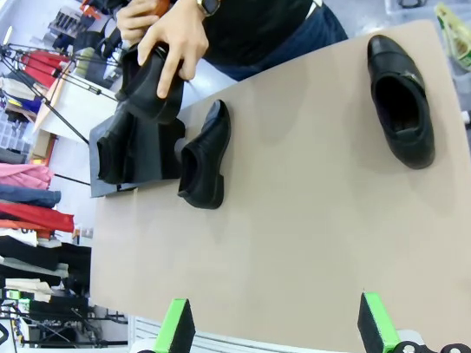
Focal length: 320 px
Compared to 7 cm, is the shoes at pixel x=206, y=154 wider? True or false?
True

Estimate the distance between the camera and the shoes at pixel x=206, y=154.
Approximately 64.1 cm

